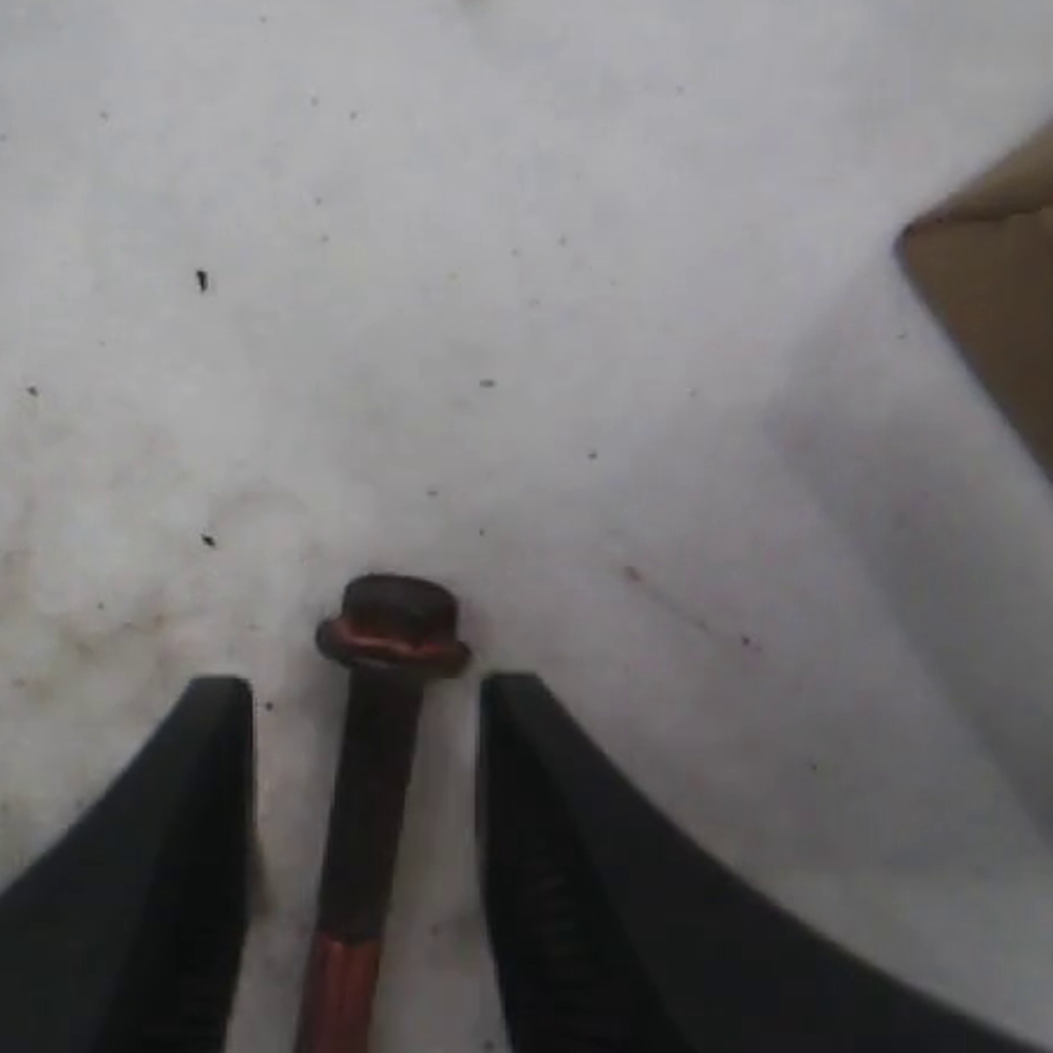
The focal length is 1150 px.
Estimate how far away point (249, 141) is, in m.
0.159
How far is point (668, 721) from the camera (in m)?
0.164
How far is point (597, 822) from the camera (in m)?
0.088
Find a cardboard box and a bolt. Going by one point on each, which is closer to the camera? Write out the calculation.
Cardboard box: pixel (1009, 258), depth ≈ 13.0 cm
Bolt: pixel (391, 637), depth ≈ 15.0 cm
Compare the depths: 13.0 < 15.0
Answer: cardboard box
